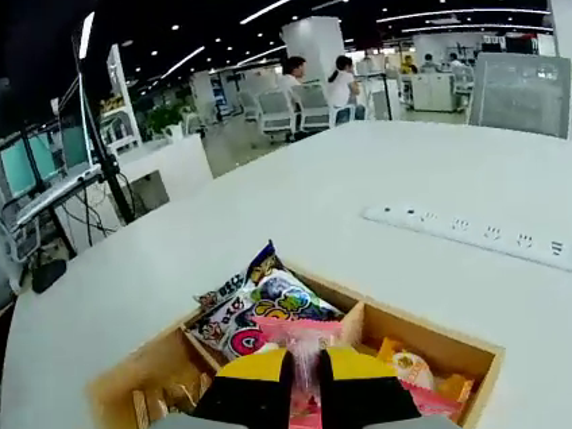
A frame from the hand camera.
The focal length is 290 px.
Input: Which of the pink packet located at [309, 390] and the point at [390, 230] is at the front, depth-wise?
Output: the pink packet located at [309, 390]
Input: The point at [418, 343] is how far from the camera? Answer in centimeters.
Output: 15cm
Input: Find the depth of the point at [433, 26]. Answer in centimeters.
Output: 435cm
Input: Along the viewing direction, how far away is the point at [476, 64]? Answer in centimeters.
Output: 86cm
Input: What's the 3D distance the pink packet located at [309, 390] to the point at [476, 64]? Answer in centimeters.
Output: 129cm
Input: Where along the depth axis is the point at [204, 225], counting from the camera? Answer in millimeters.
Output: 467mm
